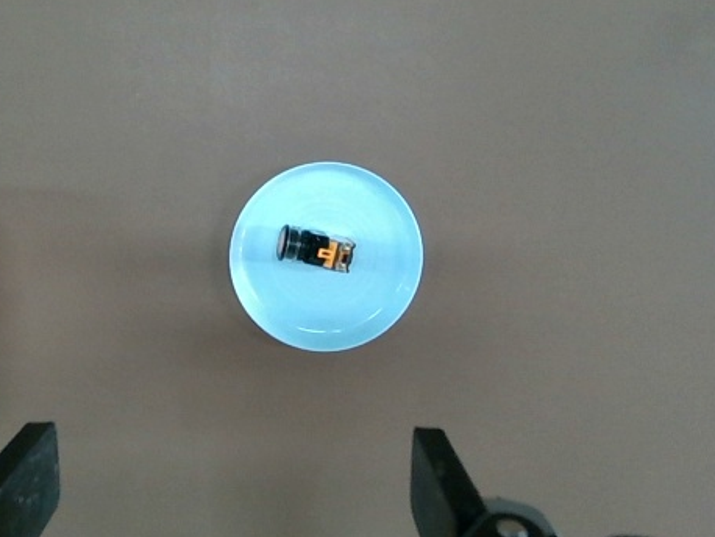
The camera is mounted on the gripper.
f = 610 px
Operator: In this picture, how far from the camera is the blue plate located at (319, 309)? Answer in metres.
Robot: 0.593 m
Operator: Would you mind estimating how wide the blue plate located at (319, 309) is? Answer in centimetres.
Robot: 18.5 cm
